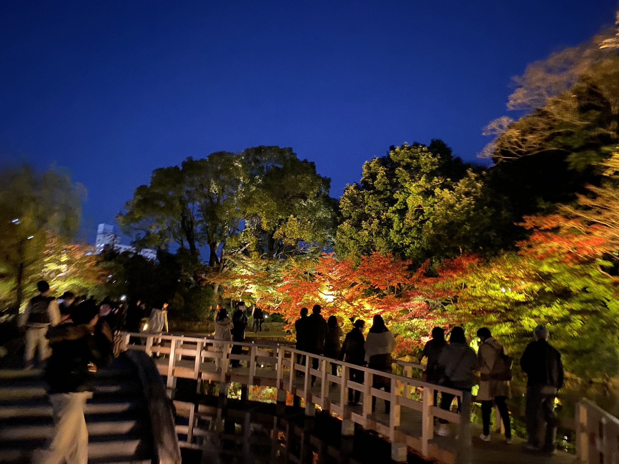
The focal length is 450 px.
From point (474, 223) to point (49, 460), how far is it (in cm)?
1354

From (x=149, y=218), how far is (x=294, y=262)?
9.57 metres

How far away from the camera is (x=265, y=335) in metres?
22.8

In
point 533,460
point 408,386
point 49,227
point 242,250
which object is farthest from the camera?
point 242,250

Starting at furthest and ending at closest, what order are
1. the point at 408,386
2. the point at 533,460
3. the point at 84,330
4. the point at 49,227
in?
the point at 49,227 → the point at 408,386 → the point at 533,460 → the point at 84,330

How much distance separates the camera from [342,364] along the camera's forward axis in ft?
26.3

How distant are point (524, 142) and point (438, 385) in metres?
10.5

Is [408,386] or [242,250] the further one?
[242,250]

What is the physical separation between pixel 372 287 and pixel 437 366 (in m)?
11.4

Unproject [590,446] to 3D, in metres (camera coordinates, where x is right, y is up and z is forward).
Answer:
(3.37, -2.58, 5.42)

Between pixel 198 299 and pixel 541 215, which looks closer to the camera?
pixel 541 215

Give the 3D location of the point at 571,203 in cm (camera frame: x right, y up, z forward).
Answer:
(724, 79, 1245)

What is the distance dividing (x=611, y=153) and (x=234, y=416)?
35.0ft

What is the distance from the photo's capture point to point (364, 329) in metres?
14.3

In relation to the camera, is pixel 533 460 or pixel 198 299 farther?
pixel 198 299

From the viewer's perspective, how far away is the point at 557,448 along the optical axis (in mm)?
6398

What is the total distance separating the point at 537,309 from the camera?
937 cm

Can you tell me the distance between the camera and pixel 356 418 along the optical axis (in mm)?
7777

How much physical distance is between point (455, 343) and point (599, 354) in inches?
150

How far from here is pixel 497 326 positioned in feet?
32.3

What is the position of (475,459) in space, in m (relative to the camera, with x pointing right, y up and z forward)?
(2.10, -2.88, 5.72)

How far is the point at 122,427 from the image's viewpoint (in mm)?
6461

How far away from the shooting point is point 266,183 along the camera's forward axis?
75.4ft
